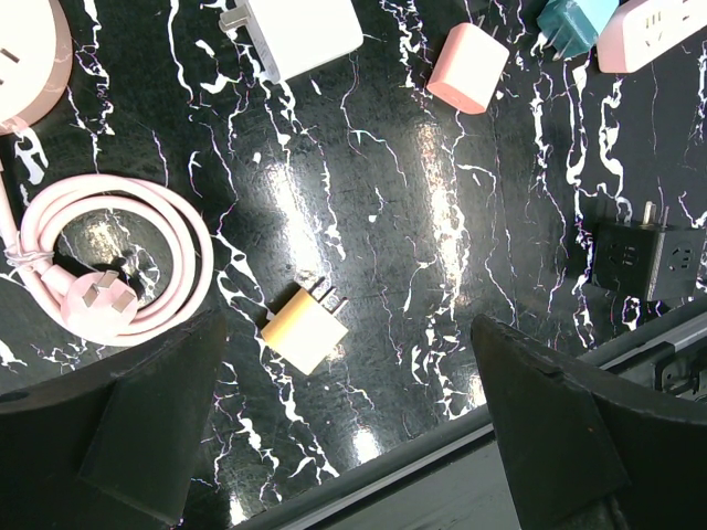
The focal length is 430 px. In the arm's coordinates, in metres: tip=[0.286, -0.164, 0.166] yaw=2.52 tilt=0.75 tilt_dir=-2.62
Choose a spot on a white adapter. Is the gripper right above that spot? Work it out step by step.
White adapter: at (298, 35)
Going straight down, the gripper lands at: (269, 254)
Error right in the picture ≈ 0.013 m
Error up in the picture ≈ 0.128 m
Picture right, in the arm's axes = (cos(yaw), sin(yaw)) = (cos(2.52), sin(2.52)) = (-0.813, 0.582)
Picture up, in the arm's axes = (-sin(yaw), cos(yaw)) = (-0.582, -0.813)
Move = error right × picture right + error up × picture up = 0.013 × (-0.813, 0.582) + 0.128 × (-0.582, -0.813) = (-0.085, -0.096) m
Target = tip + move = (0.286, -0.164) + (-0.085, -0.096) = (0.201, -0.260) m
Length of the move = √((-0.085)² + (-0.096)²) = 0.128 m
Lined up (within 0.02 m)? 0.128 ≥ 0.02, so no
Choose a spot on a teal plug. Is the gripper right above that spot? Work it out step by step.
Teal plug: at (572, 24)
Going straight down, the gripper lands at: (269, 254)
Error right in the picture ≈ 0.212 m
Error up in the picture ≈ 0.162 m
Picture right, in the arm's axes = (cos(yaw), sin(yaw)) = (cos(2.52), sin(2.52)) = (-0.813, 0.582)
Picture up, in the arm's axes = (-sin(yaw), cos(yaw)) = (-0.582, -0.813)
Move = error right × picture right + error up × picture up = 0.212 × (-0.813, 0.582) + 0.162 × (-0.582, -0.813) = (-0.267, -0.008) m
Target = tip + move = (0.286, -0.164) + (-0.267, -0.008) = (0.019, -0.172) m
Length of the move = √((-0.267)² + (-0.008)²) = 0.267 m
Lined up (within 0.02 m)? 0.267 ≥ 0.02, so no
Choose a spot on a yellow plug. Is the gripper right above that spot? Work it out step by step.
Yellow plug: at (303, 331)
Going straight down, the gripper lands at: (269, 254)
Error right in the picture ≈ 0.016 m
Error up in the picture ≈ -0.049 m
Picture right, in the arm's axes = (cos(yaw), sin(yaw)) = (cos(2.52), sin(2.52)) = (-0.813, 0.582)
Picture up, in the arm's axes = (-sin(yaw), cos(yaw)) = (-0.582, -0.813)
Move = error right × picture right + error up × picture up = 0.016 × (-0.813, 0.582) + (-0.049) × (-0.582, -0.813) = (0.016, 0.049) m
Target = tip + move = (0.286, -0.164) + (0.016, 0.049) = (0.302, -0.115) m
Length of the move = √(0.016² + 0.049²) = 0.052 m
Lined up (within 0.02 m)? 0.052 ≥ 0.02, so no
